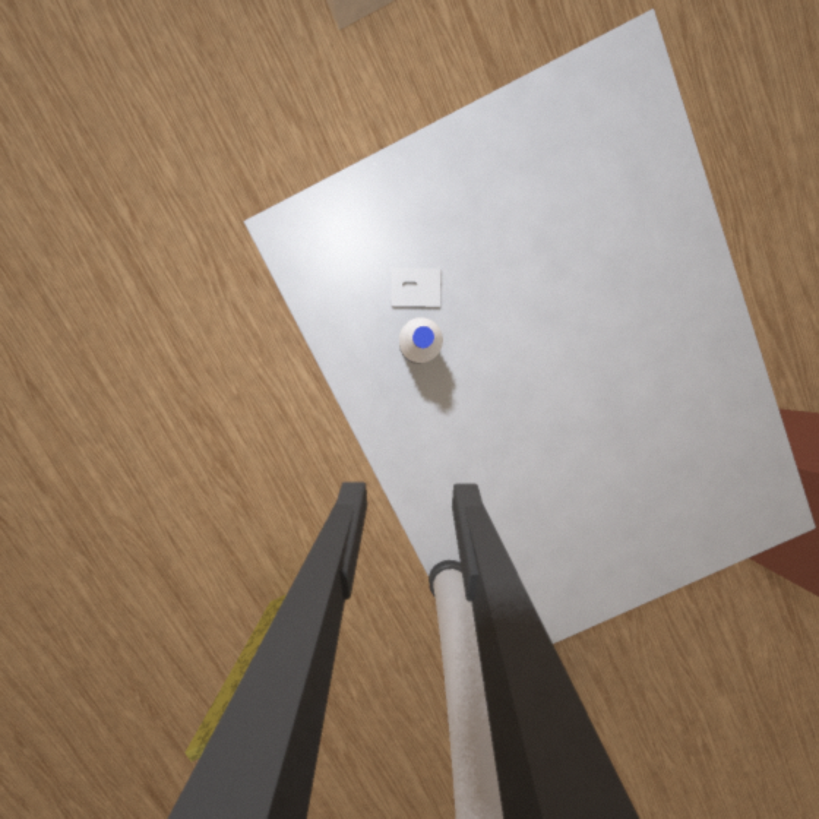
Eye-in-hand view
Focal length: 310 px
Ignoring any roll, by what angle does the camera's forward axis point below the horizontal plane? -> 82°
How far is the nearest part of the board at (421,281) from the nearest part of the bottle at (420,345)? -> 0.040 metres
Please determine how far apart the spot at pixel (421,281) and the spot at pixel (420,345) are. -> 0.221 metres
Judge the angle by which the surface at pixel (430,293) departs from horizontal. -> 0°
